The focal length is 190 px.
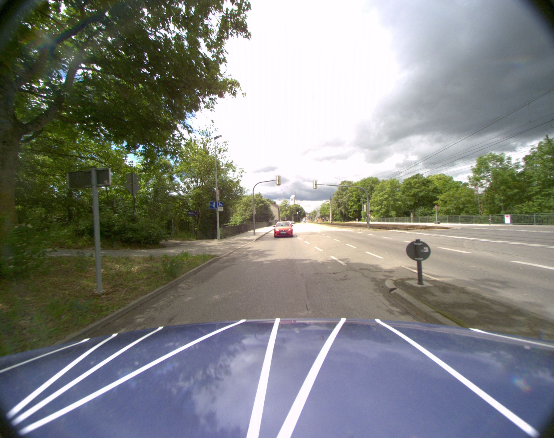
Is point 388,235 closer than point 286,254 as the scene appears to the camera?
No

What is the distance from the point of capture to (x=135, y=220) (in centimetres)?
1074

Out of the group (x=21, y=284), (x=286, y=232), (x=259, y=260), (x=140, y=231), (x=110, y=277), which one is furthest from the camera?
(x=286, y=232)

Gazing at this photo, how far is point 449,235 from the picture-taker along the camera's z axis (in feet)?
53.8

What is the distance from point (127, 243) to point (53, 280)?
6576 millimetres

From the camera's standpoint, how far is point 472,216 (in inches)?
1226

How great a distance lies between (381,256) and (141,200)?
1671cm

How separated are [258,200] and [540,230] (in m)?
44.4

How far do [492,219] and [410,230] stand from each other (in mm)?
12754

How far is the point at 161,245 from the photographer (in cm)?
1282

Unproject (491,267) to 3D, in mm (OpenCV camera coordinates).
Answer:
(7372, 1580, 6721)

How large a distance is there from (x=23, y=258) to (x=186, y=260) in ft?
14.4

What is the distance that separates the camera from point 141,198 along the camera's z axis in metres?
14.9

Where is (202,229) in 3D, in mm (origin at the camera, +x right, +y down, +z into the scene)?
(-7153, 755, 18319)

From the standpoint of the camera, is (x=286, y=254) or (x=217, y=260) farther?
(x=286, y=254)

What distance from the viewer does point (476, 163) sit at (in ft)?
88.9

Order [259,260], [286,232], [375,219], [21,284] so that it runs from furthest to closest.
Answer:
[375,219] → [286,232] → [259,260] → [21,284]

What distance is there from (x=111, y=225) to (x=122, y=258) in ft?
10.9

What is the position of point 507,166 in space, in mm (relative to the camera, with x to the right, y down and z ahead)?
(29450, -6935, 24927)

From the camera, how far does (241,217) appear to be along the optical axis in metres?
49.3

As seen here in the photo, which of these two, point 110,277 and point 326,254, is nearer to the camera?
point 110,277

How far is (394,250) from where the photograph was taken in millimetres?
10893

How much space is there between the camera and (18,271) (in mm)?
3237
